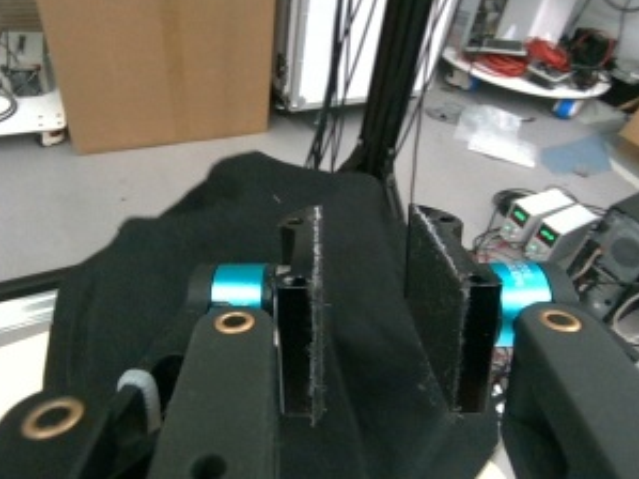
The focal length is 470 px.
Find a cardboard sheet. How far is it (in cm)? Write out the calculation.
Pixel: (154, 39)
Edge pixels: (52, 59), (270, 59)
Apparent size = 270 − 52 = 218 px
Physical size ≈ 72.7 cm
Depth = focal length × physical size / apparent size = 470 × 72.7 / 218 = 156.7 cm
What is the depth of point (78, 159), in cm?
167.9
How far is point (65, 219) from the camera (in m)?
1.447
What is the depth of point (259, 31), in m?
1.649
